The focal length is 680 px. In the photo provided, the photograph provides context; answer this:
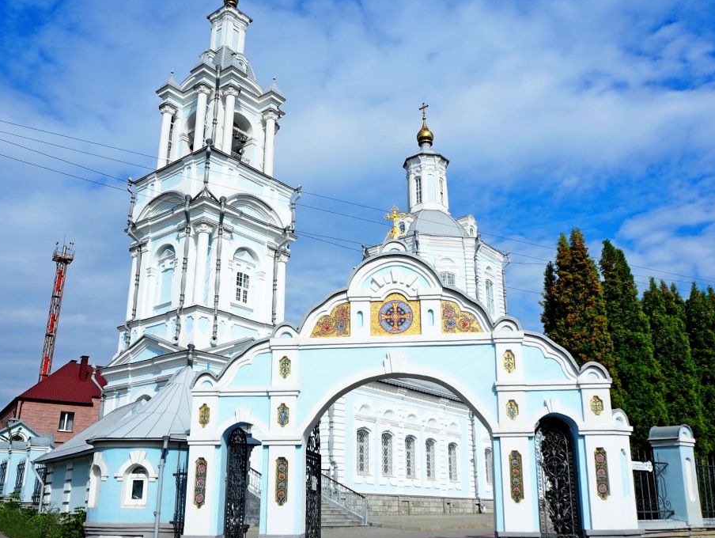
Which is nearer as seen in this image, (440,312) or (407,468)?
(440,312)

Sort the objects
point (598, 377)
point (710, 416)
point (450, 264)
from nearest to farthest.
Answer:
1. point (598, 377)
2. point (710, 416)
3. point (450, 264)

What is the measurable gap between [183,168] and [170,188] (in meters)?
1.04

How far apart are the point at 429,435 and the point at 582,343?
43.8 ft

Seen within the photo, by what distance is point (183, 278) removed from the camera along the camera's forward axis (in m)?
26.6

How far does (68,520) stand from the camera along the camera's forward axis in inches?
620

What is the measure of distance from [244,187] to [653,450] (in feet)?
65.8

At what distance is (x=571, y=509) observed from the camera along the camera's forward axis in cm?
1223

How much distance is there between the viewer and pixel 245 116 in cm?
3111

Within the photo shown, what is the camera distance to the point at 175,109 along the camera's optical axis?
3081cm

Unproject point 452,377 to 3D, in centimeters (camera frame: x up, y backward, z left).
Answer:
(-208, -1293, -182)

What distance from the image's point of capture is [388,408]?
29716 millimetres

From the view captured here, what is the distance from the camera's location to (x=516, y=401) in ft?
41.1

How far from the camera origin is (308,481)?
1343cm

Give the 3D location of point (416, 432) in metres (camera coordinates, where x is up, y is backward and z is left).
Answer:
(-7.49, -31.02, -2.70)

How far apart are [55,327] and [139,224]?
91.4 ft

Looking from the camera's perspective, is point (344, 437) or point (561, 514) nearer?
point (561, 514)

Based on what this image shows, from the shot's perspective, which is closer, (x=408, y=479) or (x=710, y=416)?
(x=710, y=416)

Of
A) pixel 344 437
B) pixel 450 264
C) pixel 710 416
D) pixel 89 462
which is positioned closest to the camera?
pixel 89 462

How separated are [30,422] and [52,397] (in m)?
1.72

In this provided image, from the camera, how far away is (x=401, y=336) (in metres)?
13.2

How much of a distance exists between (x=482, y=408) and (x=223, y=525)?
5.41 meters

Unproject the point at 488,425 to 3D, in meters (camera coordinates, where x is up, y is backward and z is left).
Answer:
(-2.91, -12.59, -2.44)
